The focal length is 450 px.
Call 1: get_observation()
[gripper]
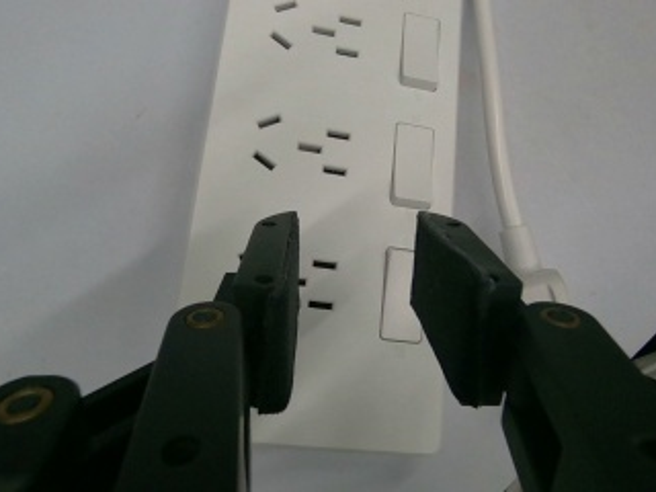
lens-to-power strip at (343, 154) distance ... 14.8 cm
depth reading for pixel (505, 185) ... 15.9 cm
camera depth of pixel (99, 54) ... 16.4 cm
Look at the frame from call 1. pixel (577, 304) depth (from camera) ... 17.8 cm
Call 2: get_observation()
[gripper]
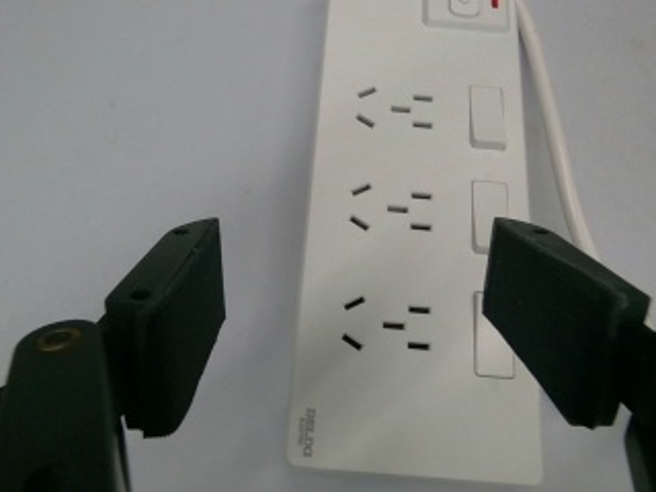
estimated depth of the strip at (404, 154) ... 17.6 cm
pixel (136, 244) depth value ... 18.7 cm
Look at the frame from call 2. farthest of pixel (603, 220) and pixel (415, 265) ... pixel (603, 220)
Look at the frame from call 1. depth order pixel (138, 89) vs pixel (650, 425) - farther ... pixel (138, 89)
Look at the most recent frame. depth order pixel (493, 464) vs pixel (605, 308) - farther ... pixel (493, 464)
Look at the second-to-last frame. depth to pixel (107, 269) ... 15.1 cm
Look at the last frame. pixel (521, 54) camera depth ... 21.6 cm
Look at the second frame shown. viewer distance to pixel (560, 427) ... 17.0 cm
